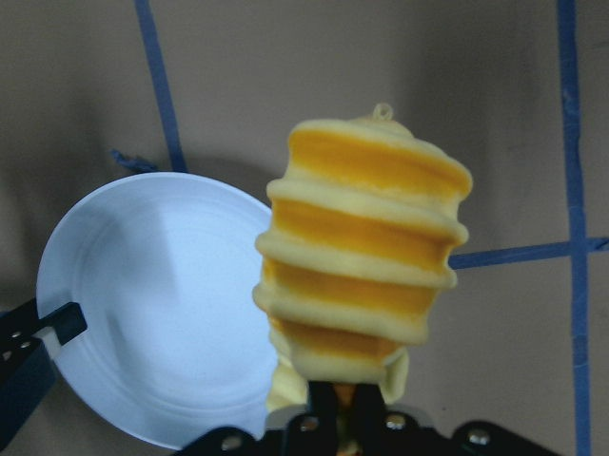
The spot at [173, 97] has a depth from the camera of 278 millimetres.
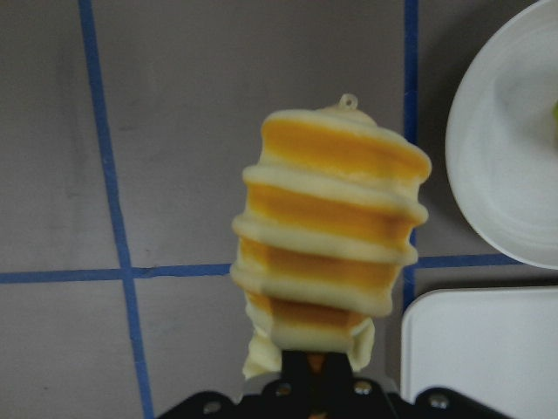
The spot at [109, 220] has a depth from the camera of 332 millimetres.
